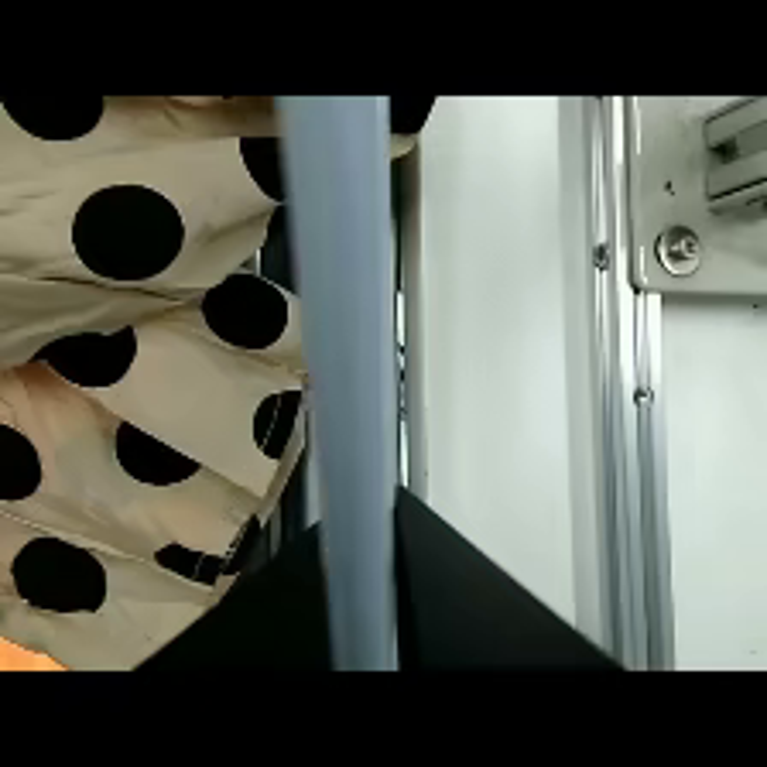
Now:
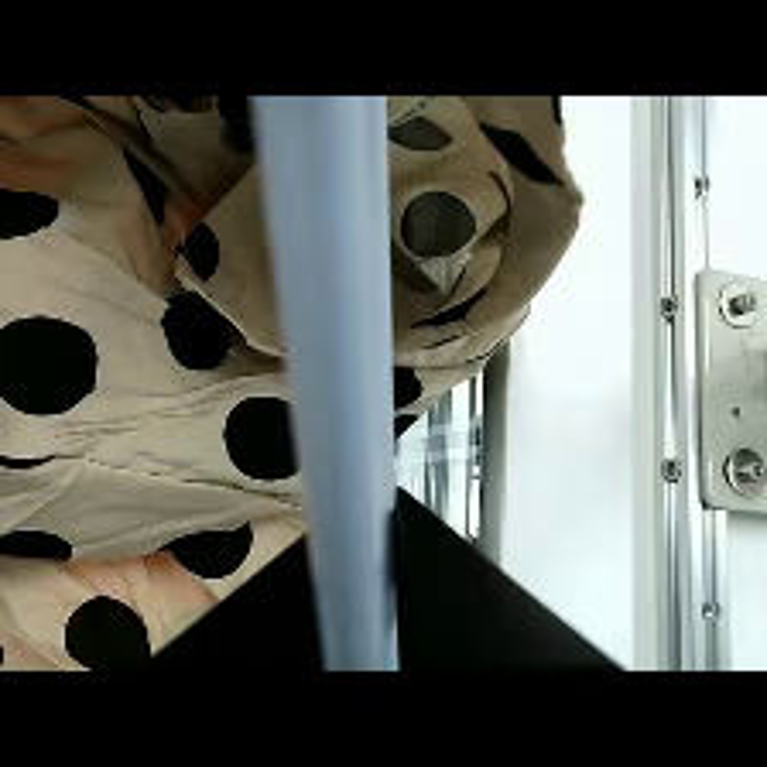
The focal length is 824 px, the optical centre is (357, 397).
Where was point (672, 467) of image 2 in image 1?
[603, 253]
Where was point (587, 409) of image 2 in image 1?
[508, 197]
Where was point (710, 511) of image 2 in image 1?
[642, 295]
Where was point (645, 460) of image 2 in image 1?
[574, 247]
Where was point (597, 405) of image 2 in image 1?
[520, 192]
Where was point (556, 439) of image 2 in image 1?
[476, 232]
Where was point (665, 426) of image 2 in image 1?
[594, 208]
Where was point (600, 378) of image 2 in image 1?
[523, 162]
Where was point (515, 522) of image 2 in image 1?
[435, 320]
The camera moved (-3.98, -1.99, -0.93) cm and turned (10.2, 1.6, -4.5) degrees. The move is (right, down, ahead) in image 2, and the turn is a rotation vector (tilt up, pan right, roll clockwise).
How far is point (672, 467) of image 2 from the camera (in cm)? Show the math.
Match in image 1: (603, 253)
Lens distortion: small
Without the rotation = (603, 253) rotated by (-10.2, -1.6, 4.5) degrees = (580, 420)
Parallax in x = 580 − 672 = -92 px
Pixels from centre = 580 − 357 = 223 px
Depth = (focal length × move right − pixels from centre × move ahead) / parallax = (824 × (-3.98) − 223 × (-0.93)) / (-92) = (-3279.52 − (-207.39)) / (-92) = -3072.13 / (-92) = 33.4 cm
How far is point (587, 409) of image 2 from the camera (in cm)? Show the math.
Match in image 1: (508, 197)
Lens distortion: small
Without the rotation = (508, 197) rotated by (-10.2, -1.6, 4.5) degrees = (490, 359)
Parallax in x = 490 − 587 = -97 px
Pixels from centre = 490 − 357 = 133 px
Depth = (focal length × move right − pixels from centre × move ahead) / parallax = (824 × (-3.98) − 133 × (-0.93)) / (-97) = (-3279.52 − (-123.69)) / (-97) = -3155.83 / (-97) = 32.5 cm
